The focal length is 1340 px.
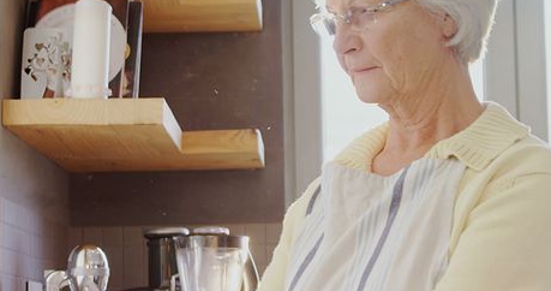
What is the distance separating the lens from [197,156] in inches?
120

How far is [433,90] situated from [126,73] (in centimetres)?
133

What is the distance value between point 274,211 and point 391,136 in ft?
5.47

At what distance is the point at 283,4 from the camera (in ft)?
11.1

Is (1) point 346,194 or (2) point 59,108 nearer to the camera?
(1) point 346,194

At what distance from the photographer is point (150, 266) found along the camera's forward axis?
300cm

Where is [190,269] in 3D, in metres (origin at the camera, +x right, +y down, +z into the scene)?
(-0.17, 0.25, 2.64)

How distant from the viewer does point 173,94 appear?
3.31 meters

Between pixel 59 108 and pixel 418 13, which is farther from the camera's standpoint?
pixel 59 108

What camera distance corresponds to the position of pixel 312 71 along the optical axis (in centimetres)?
338

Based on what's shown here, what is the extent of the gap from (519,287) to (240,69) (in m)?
2.09

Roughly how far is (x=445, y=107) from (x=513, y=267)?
310mm

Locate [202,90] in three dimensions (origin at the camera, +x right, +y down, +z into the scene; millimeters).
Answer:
(-181, -135, 3308)

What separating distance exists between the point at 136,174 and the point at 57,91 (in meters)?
0.71

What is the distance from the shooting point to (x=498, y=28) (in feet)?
11.3

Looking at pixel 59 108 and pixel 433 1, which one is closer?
pixel 433 1

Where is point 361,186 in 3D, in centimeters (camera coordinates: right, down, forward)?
(10, 5, 151)

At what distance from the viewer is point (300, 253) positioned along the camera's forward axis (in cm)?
154

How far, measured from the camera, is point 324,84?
3.40 metres

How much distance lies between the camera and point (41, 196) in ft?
9.49

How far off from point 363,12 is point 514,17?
198 centimetres
